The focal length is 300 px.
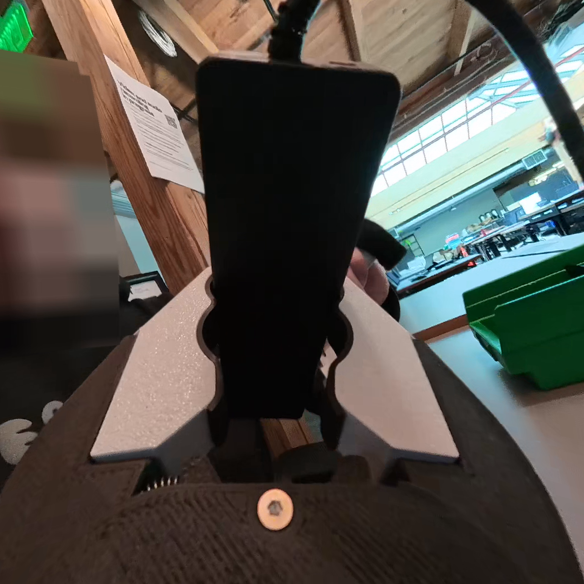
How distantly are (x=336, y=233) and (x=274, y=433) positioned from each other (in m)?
0.928

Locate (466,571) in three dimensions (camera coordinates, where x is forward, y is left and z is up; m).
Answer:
(0.044, -0.025, -0.040)

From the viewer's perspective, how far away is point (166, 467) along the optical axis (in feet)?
0.205

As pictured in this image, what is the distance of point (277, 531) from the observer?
0.047 meters

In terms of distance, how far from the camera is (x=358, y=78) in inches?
2.71

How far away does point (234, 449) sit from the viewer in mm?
333

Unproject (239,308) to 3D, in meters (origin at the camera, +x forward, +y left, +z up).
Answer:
(0.109, 0.020, -0.006)

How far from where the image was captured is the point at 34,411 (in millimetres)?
252

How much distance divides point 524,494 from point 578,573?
11 millimetres

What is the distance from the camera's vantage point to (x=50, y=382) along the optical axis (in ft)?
0.916

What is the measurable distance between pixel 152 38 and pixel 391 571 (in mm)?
2740

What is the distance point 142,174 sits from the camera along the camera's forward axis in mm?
959

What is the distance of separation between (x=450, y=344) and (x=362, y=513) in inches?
26.66

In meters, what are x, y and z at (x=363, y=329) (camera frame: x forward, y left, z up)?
(0.096, -0.021, -0.012)

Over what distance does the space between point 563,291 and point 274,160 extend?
35.9cm

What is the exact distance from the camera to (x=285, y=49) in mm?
71

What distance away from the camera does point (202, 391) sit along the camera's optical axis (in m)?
0.072

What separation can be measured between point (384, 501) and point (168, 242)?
101.0 cm
